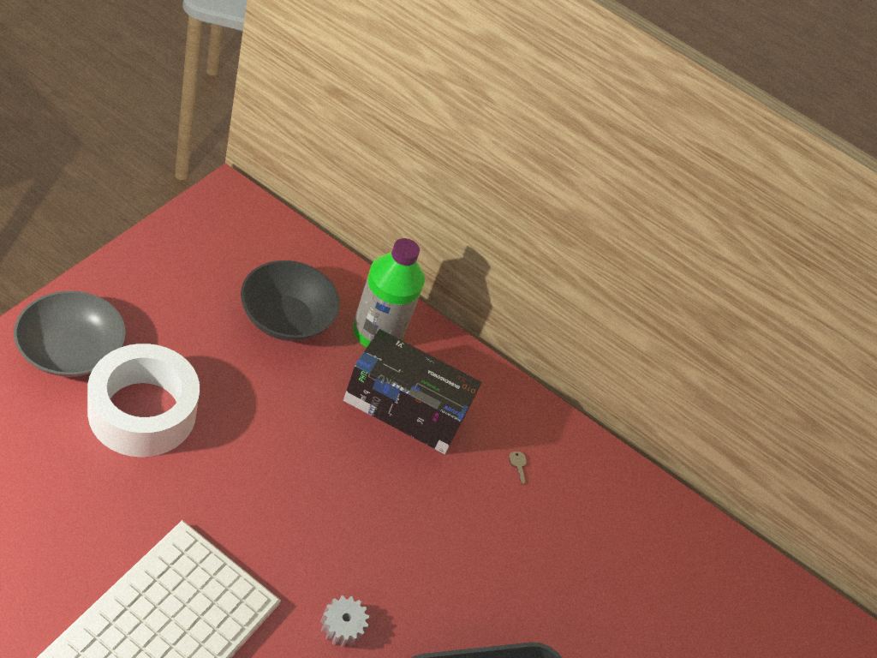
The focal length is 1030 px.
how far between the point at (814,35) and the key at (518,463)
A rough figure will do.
109 inches.
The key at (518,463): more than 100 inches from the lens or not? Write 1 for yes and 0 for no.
0
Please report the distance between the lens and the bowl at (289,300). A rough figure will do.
50 inches.
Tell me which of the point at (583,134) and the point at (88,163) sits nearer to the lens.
The point at (583,134).
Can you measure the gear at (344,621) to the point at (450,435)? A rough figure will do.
10 inches.
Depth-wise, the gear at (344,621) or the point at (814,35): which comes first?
The gear at (344,621).
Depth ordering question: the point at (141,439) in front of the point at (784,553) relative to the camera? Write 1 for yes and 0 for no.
1
